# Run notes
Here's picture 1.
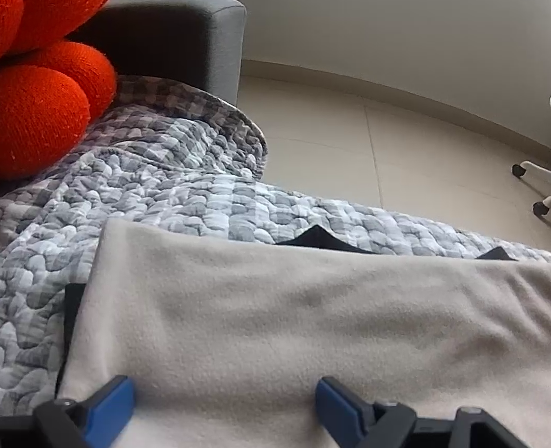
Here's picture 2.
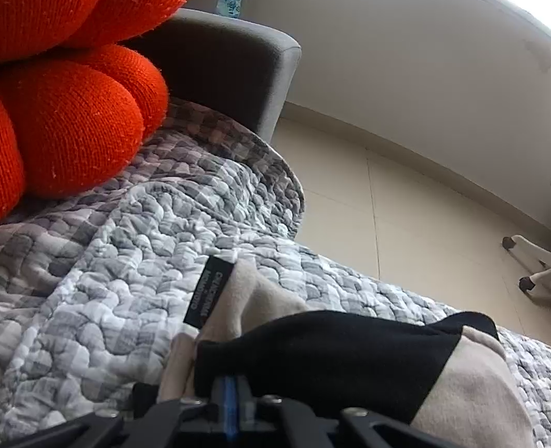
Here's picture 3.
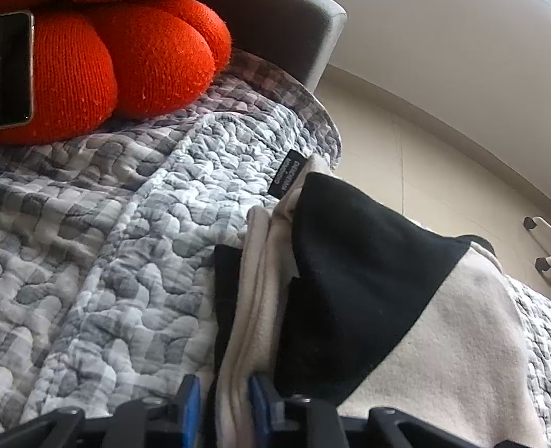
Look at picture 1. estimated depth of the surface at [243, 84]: 6 ft.
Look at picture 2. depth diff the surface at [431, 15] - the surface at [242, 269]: 5 ft.
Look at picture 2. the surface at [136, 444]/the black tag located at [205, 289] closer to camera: The surface at [136, 444].
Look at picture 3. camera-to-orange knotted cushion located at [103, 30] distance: 1 ft.
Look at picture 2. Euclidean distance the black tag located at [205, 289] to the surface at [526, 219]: 8 ft.
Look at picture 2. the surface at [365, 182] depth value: 5 ft.
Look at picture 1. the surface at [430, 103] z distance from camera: 6 ft.
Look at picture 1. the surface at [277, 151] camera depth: 4 ft.
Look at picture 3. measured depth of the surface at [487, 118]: 6 ft.
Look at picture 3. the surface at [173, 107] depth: 1 ft.
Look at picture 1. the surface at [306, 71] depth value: 6 ft.
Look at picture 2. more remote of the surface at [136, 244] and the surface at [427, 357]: The surface at [136, 244].
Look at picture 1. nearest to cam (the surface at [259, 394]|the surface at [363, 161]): The surface at [259, 394].
